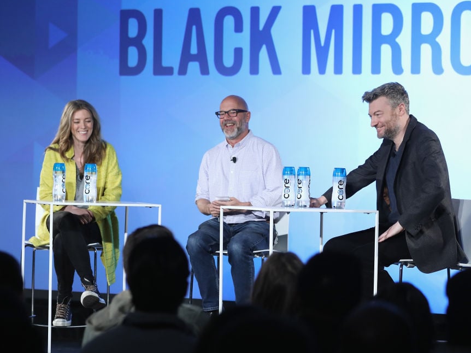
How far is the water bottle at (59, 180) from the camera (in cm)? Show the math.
Opposite edges: (59, 162), (59, 202)
True size ≈ 23.3 cm
Size in the image = 202 − 162 = 40 px
Focal length ≈ 1430 px
Depth = focal length × true size / size in the image = 1430 × 23.3 / 40 = 833.0 cm
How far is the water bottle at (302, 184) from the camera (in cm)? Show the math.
Opposite edges: (303, 166), (302, 207)
True size ≈ 23.0 cm
Size in the image = √((303 − 302)² + (207 − 166)²) = 41 px
Depth = focal length × true size / size in the image = 1430 × 23.0 / 41 = 802.2 cm
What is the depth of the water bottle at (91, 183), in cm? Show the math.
Opposite edges: (90, 163), (90, 202)
True size ≈ 23.4 cm
Size in the image = 202 − 163 = 39 px
Depth = focal length × true size / size in the image = 1430 × 23.4 / 39 = 858.0 cm
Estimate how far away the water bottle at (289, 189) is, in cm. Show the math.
Opposite edges: (289, 166), (288, 207)
True size ≈ 23.1 cm
Size in the image = √((289 − 288)² + (207 − 166)²) = 41 px
Depth = focal length × true size / size in the image = 1430 × 23.1 / 41 = 805.7 cm
